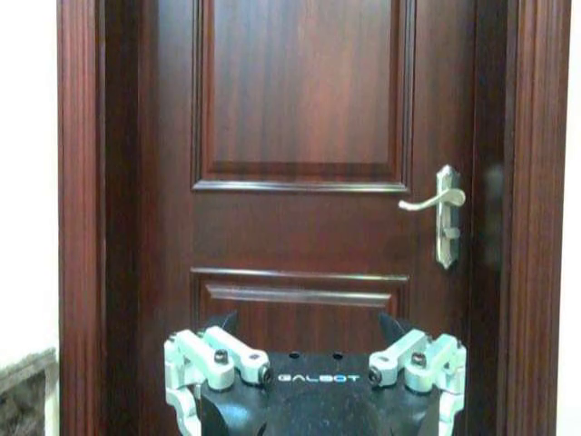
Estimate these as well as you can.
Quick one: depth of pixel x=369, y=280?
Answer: 57.4 cm
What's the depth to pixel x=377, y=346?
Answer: 57.8 cm
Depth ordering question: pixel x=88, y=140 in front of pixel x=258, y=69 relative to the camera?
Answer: Yes
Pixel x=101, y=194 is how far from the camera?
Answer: 50.5 cm
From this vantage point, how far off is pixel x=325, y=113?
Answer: 57.5 cm
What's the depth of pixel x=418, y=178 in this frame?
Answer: 56.1 cm
